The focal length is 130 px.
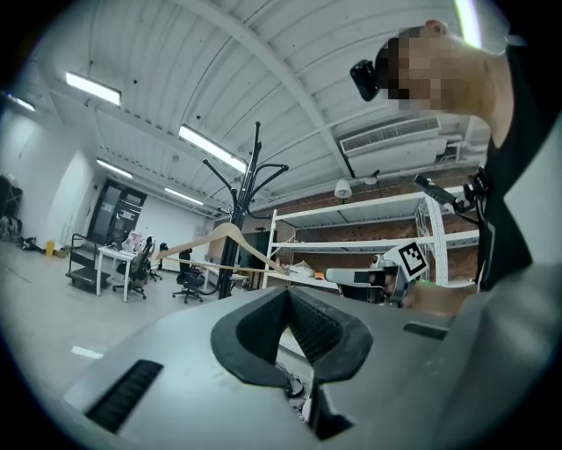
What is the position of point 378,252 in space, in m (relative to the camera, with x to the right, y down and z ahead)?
(1.267, 0.385, 1.515)

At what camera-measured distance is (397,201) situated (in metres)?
1.07

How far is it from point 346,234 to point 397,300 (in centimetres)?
189.8

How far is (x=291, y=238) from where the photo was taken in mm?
2430

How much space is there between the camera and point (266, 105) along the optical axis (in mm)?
1282

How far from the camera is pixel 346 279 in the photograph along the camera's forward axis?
0.703 ft

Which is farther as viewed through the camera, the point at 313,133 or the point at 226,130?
the point at 226,130

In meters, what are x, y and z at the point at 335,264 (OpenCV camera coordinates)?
(0.777, 0.607, 1.869)

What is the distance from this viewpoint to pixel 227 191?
139.40 inches

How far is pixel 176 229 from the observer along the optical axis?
4165mm

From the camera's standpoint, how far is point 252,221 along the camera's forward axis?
143.57 inches

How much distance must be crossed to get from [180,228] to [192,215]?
0.71 m

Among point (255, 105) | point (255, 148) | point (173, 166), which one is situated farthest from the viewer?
point (173, 166)

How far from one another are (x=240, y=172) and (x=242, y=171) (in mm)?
761

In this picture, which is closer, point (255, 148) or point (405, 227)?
point (255, 148)

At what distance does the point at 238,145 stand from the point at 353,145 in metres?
1.74

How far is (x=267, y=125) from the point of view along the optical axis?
1568 mm

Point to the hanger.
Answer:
[226, 229]
